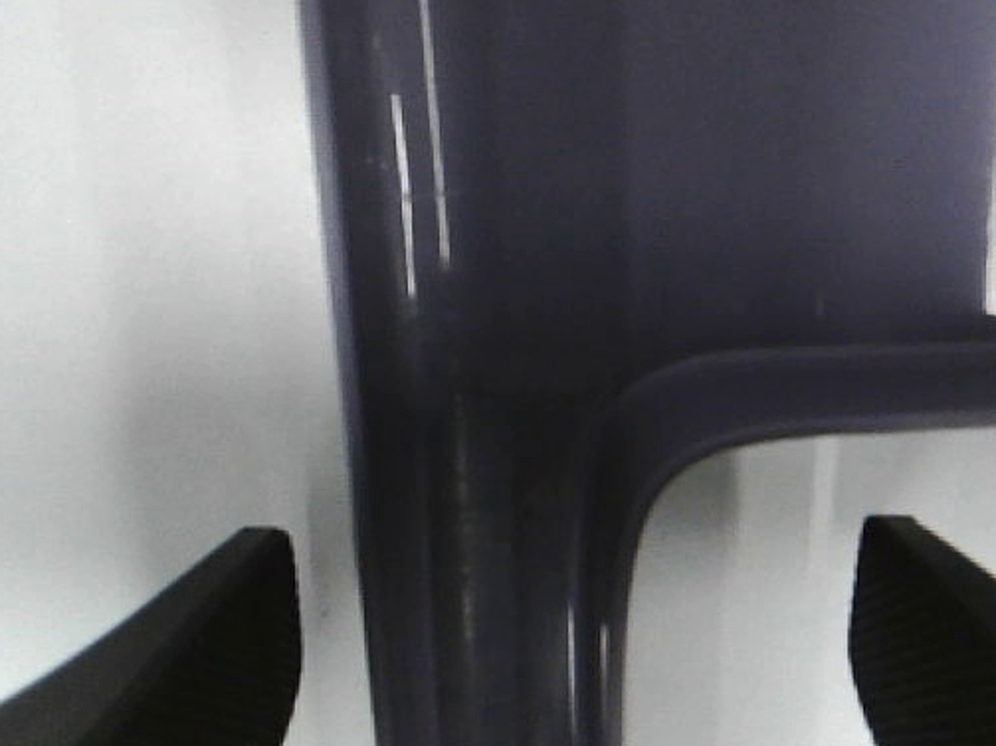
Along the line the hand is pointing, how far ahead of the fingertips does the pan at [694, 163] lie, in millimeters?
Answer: 19 millimeters
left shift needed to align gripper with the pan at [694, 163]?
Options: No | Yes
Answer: No
